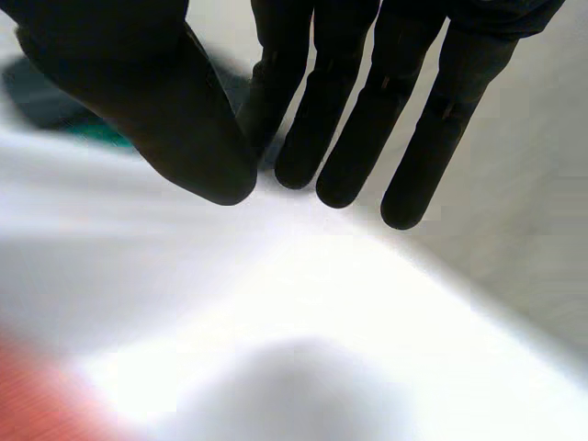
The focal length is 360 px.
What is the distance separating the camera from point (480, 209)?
1.576 ft

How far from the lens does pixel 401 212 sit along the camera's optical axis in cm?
12.6

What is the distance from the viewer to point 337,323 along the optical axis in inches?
11.66

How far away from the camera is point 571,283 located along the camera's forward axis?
1.323 feet

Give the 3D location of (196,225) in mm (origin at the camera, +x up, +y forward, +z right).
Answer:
(-8, 356, -93)

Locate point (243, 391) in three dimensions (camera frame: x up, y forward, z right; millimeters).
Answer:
(-95, 196, -26)

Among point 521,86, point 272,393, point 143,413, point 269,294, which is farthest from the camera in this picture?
point 521,86

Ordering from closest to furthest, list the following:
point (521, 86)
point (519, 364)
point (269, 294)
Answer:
point (269, 294)
point (519, 364)
point (521, 86)

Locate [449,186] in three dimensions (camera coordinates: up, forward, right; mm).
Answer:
(45, 512, 226)

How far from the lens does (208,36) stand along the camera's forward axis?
27.94 inches

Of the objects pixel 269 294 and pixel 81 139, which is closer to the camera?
pixel 269 294

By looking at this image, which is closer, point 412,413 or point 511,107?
point 412,413

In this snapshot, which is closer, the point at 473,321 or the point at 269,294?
the point at 269,294

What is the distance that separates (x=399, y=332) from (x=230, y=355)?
0.174 metres

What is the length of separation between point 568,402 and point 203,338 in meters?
0.354

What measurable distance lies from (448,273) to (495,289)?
0.204ft

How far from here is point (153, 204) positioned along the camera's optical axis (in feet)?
1.183

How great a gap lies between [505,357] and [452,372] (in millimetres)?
115

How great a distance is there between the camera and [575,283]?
40.1 cm

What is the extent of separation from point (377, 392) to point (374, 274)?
20.8 centimetres

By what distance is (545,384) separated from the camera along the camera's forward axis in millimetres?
356

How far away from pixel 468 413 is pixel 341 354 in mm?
100

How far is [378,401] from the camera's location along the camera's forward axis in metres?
0.230
